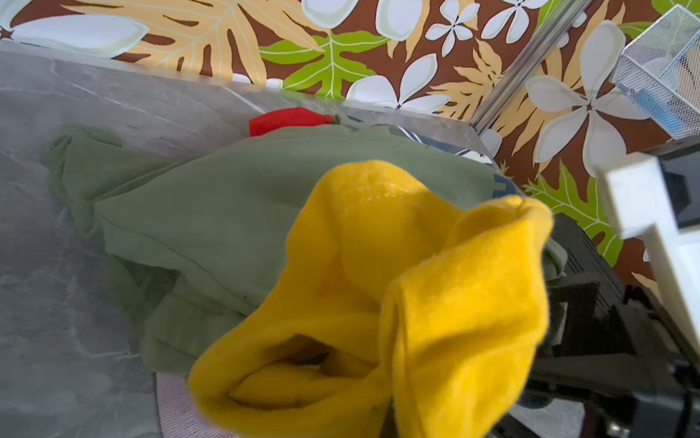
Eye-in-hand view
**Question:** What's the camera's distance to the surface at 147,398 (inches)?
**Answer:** It's roughly 11.5 inches from the lens.

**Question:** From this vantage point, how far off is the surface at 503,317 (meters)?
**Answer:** It's about 0.076 meters away.

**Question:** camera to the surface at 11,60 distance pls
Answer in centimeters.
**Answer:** 40.4 centimeters or so.

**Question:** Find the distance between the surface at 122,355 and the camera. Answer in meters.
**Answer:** 0.302 meters from the camera.

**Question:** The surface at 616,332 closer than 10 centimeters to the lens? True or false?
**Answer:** False

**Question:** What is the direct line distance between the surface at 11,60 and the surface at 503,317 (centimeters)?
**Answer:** Estimated: 49.8 centimeters.

